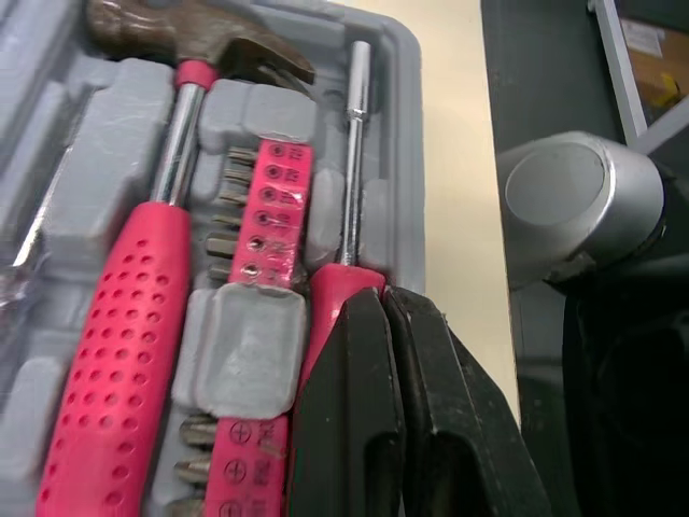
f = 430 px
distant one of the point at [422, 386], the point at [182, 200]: The point at [182, 200]
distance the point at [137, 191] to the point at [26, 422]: 6 cm
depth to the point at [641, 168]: 23 cm
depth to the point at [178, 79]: 13 cm
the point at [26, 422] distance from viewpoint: 9 cm
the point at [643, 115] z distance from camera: 125 cm
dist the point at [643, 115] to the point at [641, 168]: 130 cm
